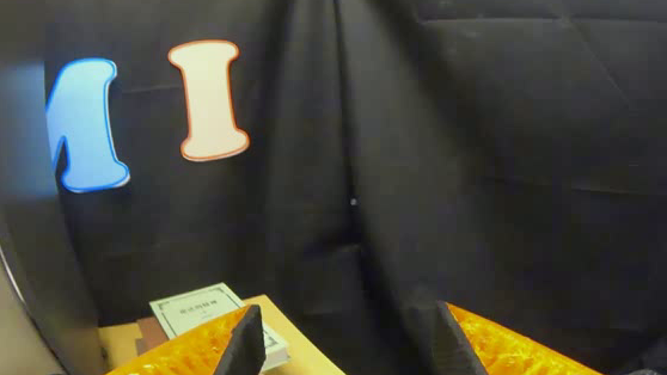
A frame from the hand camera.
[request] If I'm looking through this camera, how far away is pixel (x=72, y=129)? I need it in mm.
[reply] Somewhere near 620mm.
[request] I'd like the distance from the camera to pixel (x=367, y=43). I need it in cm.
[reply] 82cm from the camera.
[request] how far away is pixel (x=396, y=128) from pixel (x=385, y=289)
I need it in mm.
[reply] 440mm or so.
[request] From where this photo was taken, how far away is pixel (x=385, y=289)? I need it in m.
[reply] 0.90m or so.
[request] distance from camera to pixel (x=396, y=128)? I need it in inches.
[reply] 32in from the camera.
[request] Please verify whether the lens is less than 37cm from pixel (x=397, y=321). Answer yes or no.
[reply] No.
